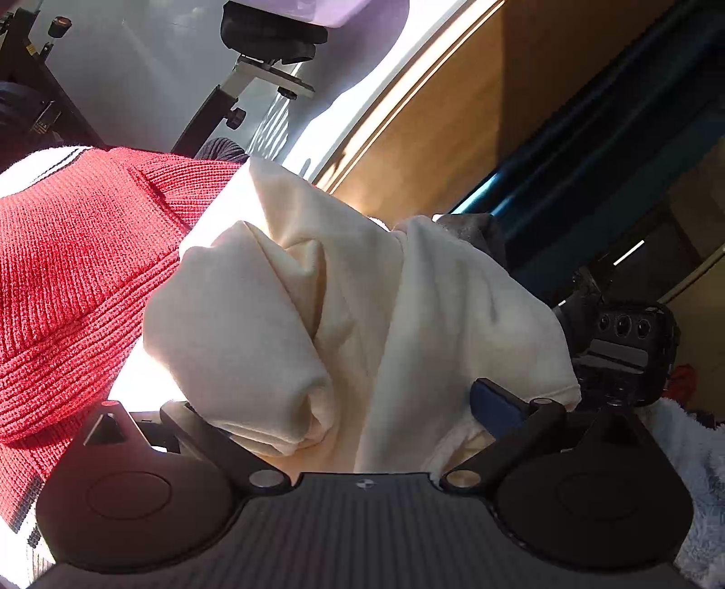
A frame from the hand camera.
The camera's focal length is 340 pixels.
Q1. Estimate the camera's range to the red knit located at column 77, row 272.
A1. 164 mm

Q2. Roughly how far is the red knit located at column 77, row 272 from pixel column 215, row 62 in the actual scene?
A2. 919 mm

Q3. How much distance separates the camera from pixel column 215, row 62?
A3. 740 mm

